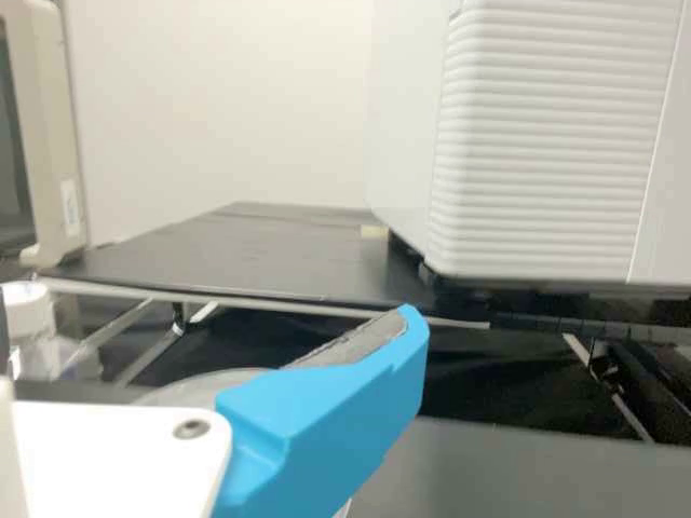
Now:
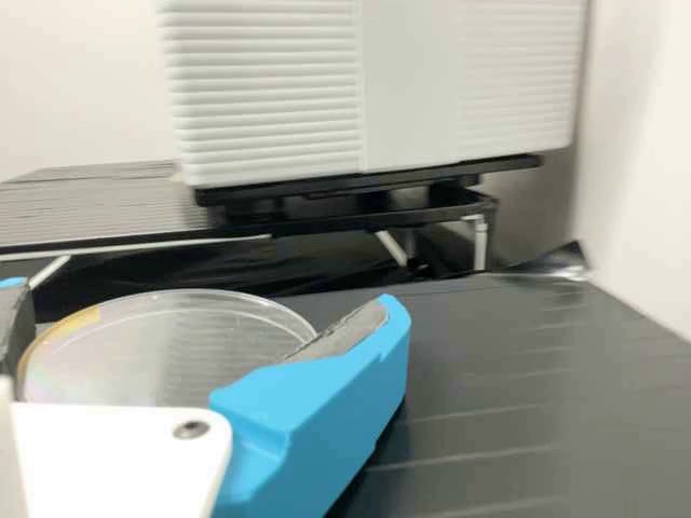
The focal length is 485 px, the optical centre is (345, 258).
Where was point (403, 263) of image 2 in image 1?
[585, 359]
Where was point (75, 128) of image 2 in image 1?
[268, 169]
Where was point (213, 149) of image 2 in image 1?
[472, 239]
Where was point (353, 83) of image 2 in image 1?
[636, 188]
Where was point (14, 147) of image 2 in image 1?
[215, 178]
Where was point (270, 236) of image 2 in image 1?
[488, 326]
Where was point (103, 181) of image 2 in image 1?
[297, 226]
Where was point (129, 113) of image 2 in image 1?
[317, 161]
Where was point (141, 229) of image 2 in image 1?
[360, 295]
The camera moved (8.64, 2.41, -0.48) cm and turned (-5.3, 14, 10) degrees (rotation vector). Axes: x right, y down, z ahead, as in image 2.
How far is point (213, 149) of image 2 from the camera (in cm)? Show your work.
In image 1: (472, 239)
Lens distortion: small
With the camera's turn undone = (472, 239) rotated by (5.3, -14, -10) degrees = (343, 184)
Disparity in x = 343 − 213 = 130 px
Pixels from centre = 343 − 345 = -2 px
Depth = (focal length × move right − pixels from centre × move ahead) / disparity = (485 × 8.64 − (-2) × (-0.48)) / 130 = (4190.4 − 0.96) / 130 = 4189.44 / 130 = 32.2 cm
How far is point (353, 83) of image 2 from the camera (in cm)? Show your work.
In image 1: (636, 188)
Lens distortion: small
With the camera's turn undone = (636, 188) rotated by (5.3, -14, -10) degrees = (479, 115)
Disparity in x = 479 − 353 = 126 px
Pixels from centre = 479 − 345 = 134 px
Depth = (focal length × move right − pixels from centre × move ahead) / disparity = (485 × 8.64 − 134 × (-0.48)) / 126 = (4190.4 − (-64.32)) / 126 = 4254.72 / 126 = 33.8 cm
